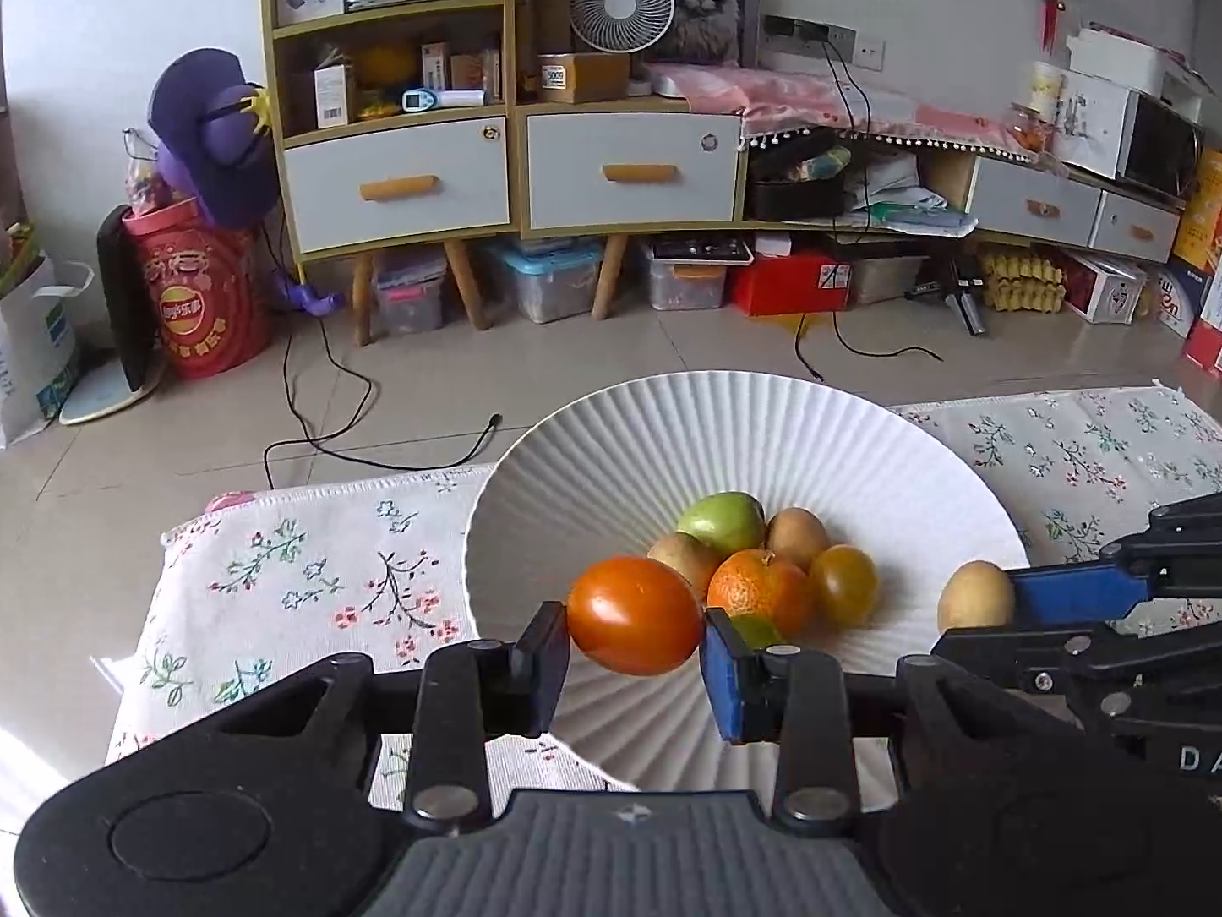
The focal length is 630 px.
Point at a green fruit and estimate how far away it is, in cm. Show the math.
Location: (728, 523)
Edge pixels: (692, 535), (762, 511)
Span in the image = sqrt((762 - 692)**2 + (535 - 511)**2) = 74 px
True span ~ 2.9 cm
Distance = focal length * true span / span in the image = 630 * 2.9 / 74 = 24.7 cm
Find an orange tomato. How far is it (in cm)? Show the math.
Location: (635, 614)
Edge pixels: (567, 615), (702, 615)
Span in the image = 702 - 567 = 135 px
True span ~ 3.2 cm
Distance = focal length * true span / span in the image = 630 * 3.2 / 135 = 14.9 cm
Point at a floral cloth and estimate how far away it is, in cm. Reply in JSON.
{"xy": [278, 581], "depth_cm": 24.1}
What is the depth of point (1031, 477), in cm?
30.9
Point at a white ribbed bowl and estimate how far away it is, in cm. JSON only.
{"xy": [607, 473], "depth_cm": 26.0}
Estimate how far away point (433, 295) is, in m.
1.04
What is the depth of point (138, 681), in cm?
19.6
